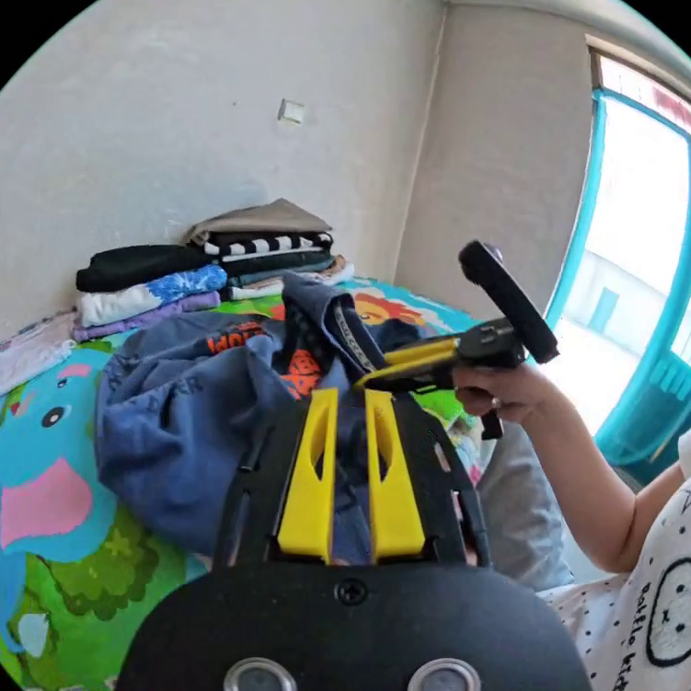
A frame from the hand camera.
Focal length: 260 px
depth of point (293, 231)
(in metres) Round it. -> 0.9 m
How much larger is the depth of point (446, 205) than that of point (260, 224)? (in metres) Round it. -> 1.0 m
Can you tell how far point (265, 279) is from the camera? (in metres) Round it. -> 0.9 m
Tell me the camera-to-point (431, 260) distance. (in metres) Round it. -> 2.0 m
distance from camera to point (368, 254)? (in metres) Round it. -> 2.0 m
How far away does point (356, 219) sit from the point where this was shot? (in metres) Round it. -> 1.7 m
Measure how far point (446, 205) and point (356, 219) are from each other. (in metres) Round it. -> 0.8 m
